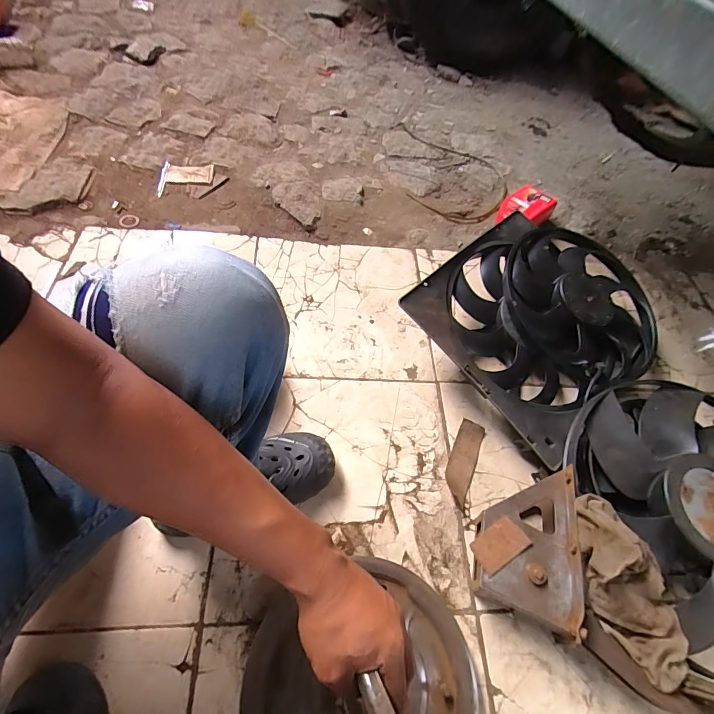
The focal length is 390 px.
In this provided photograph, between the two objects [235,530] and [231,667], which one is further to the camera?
[231,667]

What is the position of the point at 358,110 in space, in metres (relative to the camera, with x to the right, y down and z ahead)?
(0.006, -0.802, 1.269)

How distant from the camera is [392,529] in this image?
648 millimetres

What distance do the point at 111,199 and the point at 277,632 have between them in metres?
0.958

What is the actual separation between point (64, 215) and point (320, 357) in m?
0.650

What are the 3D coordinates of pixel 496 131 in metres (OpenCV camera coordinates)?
(0.436, -0.703, 1.216)

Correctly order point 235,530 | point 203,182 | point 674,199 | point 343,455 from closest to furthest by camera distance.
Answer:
point 235,530 < point 343,455 < point 203,182 < point 674,199

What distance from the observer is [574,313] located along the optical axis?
78.3cm

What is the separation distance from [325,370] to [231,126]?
81.3cm

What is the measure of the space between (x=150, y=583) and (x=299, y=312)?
54.6 cm

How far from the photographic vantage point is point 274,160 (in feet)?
3.536

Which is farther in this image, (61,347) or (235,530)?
(235,530)

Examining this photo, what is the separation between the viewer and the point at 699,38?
45.1 cm

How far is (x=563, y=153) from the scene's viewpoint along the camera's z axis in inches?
48.04

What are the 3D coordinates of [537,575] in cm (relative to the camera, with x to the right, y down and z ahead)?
(26.2, 31.7, 56.6)

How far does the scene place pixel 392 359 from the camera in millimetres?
824

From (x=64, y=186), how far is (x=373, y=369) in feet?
2.668

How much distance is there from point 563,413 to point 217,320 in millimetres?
693

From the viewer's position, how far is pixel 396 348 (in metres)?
0.841

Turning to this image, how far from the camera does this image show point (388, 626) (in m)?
0.300

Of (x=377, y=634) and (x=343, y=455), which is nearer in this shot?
(x=377, y=634)

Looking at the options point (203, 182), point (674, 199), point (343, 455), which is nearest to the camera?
point (343, 455)

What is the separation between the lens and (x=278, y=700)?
0.507m
